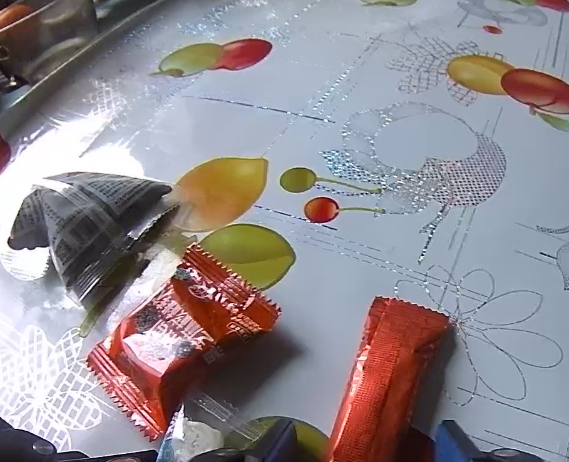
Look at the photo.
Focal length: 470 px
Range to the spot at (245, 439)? 0.164 metres from the camera.
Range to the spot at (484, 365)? 0.172 metres from the camera.
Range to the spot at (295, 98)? 0.310 metres from the camera.
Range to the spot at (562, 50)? 0.340 metres from the camera.
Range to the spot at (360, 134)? 0.276 metres from the camera.
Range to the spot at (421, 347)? 0.171 metres from the camera.
